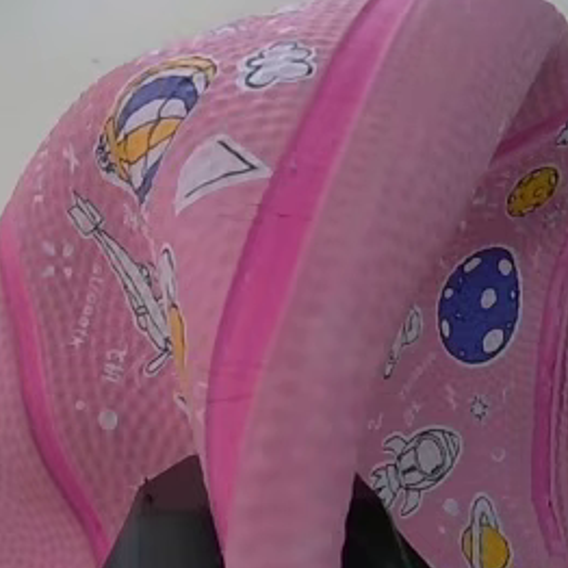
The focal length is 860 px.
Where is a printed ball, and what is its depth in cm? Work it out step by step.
Position in the image: (478, 302)
Edge pixels: (479, 250), (479, 363)
Size in pixels = 363 - 250 = 113 px
Physical size ~ 1.8 cm
Depth = focal length * physical size / size in pixels = 860 * 1.8 / 113 = 13.7 cm
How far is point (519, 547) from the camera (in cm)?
14.3
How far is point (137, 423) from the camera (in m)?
0.12
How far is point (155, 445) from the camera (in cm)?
11.6
